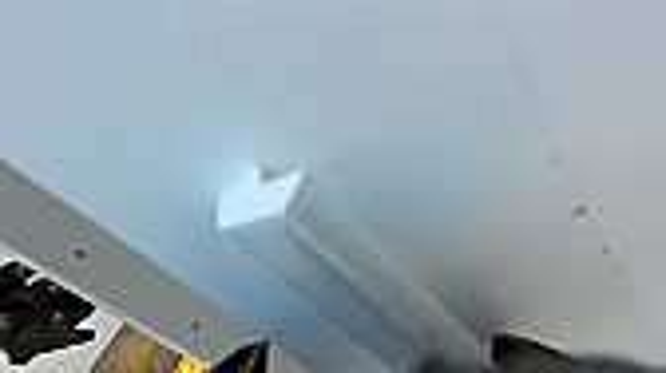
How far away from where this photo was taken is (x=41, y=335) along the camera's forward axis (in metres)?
0.380

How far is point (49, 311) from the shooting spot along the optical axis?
397mm
